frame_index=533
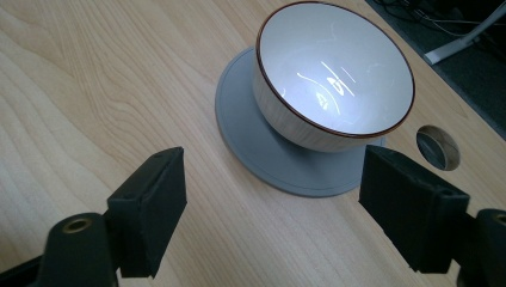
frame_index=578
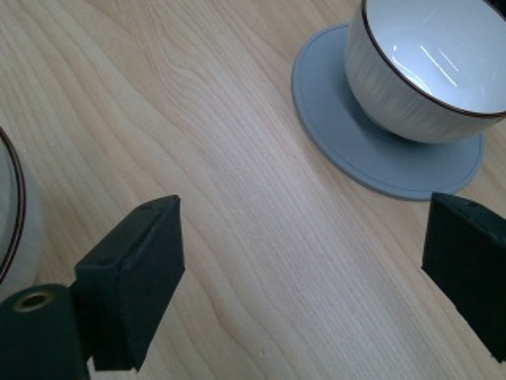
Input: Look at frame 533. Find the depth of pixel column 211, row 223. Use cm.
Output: Approximately 18.2 centimetres.
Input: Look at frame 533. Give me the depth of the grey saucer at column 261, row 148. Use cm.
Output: 20.9 centimetres, roughly.
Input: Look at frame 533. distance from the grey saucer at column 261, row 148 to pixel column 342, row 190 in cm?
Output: 7.4 centimetres
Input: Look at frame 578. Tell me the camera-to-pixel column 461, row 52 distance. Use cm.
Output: About 22.8 centimetres from the camera.
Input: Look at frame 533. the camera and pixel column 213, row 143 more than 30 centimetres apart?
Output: no
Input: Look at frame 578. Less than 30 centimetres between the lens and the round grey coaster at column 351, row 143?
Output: yes
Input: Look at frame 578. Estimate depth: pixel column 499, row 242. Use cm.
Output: Its depth is about 6.8 centimetres.
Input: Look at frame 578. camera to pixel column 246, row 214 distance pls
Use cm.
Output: Roughly 19.8 centimetres from the viewpoint.
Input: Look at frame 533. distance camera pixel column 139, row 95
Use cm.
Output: 20.9 centimetres.
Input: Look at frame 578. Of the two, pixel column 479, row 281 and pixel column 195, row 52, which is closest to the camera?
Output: The nearer one is pixel column 479, row 281.
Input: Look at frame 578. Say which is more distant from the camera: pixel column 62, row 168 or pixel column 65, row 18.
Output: Pixel column 65, row 18.
